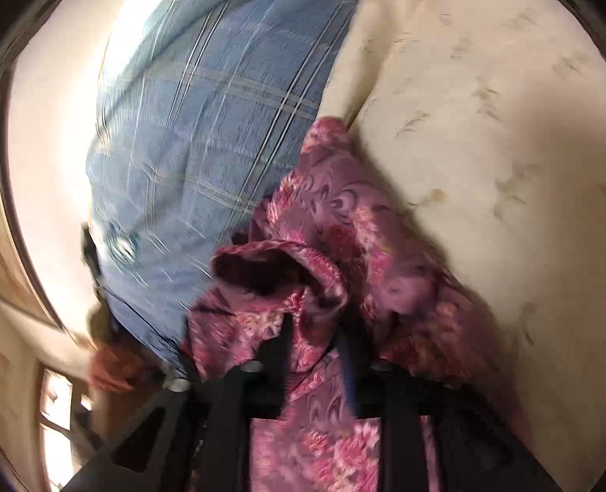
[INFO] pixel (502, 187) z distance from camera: 6.3 centimetres
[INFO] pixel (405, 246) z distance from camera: 9.3 centimetres
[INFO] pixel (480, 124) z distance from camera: 7.2 centimetres
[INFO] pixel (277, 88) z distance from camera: 21.8 centimetres
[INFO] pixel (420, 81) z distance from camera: 11.4 centimetres
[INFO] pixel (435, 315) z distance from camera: 7.7 centimetres
